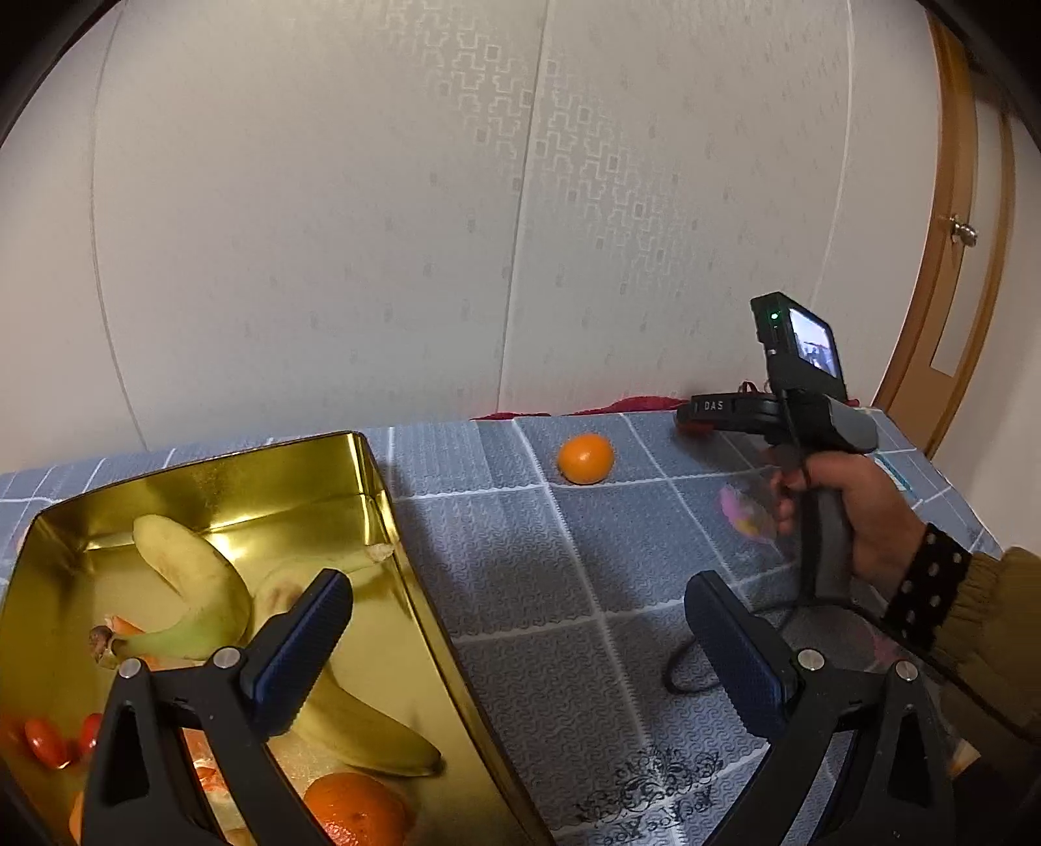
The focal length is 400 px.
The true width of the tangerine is 42 millimeters.
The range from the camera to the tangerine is 274 millimeters.
